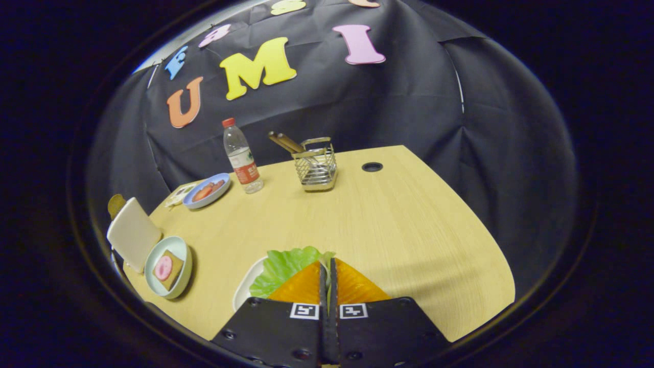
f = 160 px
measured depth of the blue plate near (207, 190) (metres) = 0.439
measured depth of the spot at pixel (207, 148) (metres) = 0.668
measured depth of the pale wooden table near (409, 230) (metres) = 0.218
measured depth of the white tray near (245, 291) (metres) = 0.151
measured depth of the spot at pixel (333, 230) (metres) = 0.253
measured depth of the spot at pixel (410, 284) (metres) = 0.139
